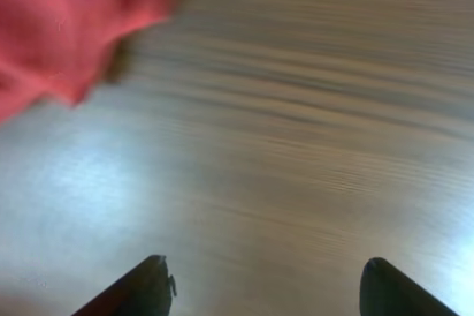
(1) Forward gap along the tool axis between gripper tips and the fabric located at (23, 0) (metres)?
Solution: Along where the gripper points, the separation between its tips and the fabric located at (23, 0) is 0.150 m.
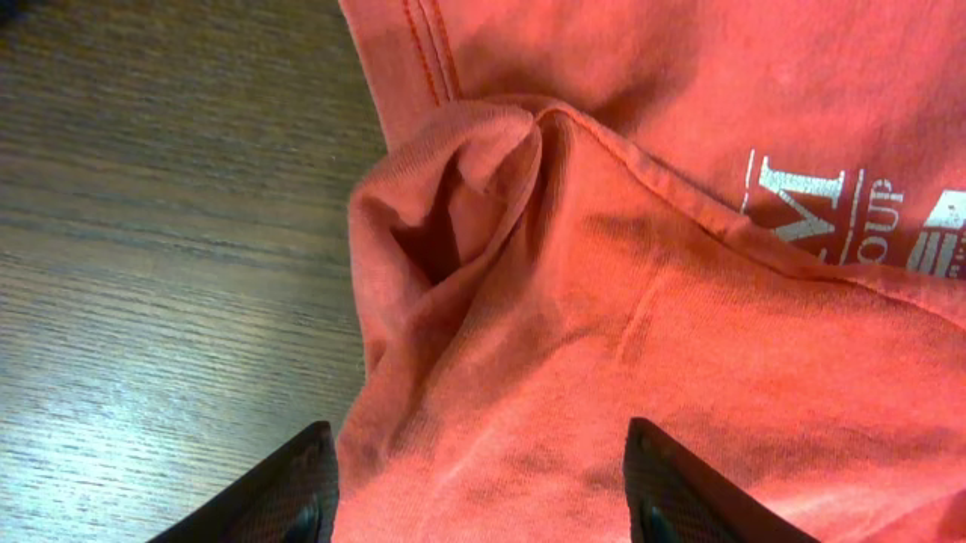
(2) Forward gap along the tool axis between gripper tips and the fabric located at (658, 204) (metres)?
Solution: Along where the gripper points, the separation between its tips and the fabric located at (658, 204) is 0.052 m.
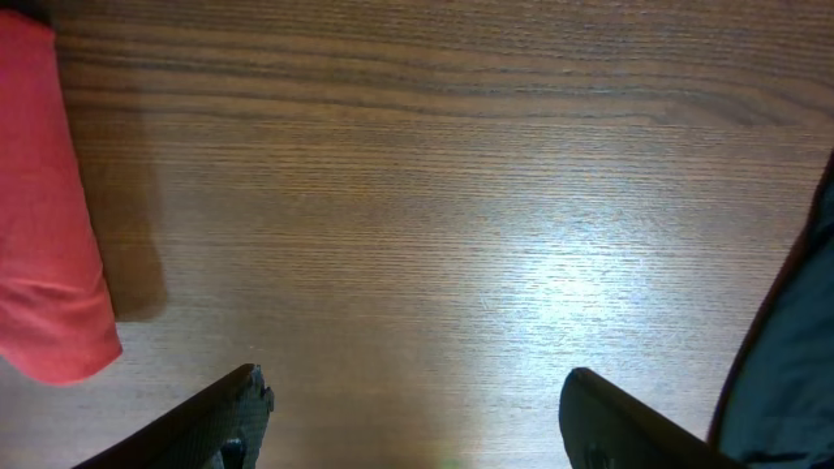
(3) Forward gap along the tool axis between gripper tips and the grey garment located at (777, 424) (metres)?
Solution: Along where the gripper points, the separation between its tips and the grey garment located at (777, 424) is 0.140 m.
